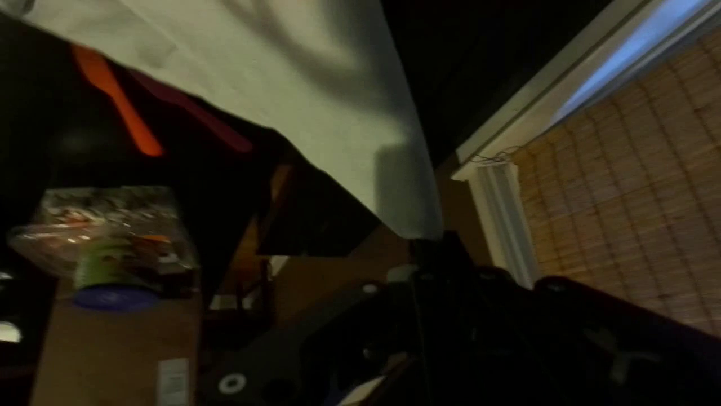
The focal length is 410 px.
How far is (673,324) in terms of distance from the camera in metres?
0.10

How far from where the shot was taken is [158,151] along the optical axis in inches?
17.70

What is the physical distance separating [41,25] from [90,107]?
0.10m

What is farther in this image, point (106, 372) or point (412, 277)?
point (106, 372)

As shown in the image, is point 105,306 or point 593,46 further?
point 593,46

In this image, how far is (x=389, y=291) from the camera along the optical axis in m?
0.13

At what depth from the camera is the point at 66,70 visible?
0.34m

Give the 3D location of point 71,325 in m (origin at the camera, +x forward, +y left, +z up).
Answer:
(0.599, 0.420, -0.173)

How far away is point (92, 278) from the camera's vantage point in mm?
450

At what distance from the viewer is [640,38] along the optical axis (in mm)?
727

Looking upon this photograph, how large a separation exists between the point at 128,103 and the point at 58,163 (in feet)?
0.44

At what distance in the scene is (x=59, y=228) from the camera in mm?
466

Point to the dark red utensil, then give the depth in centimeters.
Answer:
(194, 112), 40.5 centimeters

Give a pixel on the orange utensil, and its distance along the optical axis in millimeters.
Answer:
(120, 104), 380 millimeters

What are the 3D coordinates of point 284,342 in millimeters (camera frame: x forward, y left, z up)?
(97, 18, -32)

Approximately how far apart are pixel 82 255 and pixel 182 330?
0.23 m

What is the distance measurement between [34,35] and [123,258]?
0.811 ft

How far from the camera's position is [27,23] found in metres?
0.30

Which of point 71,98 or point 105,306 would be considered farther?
point 105,306
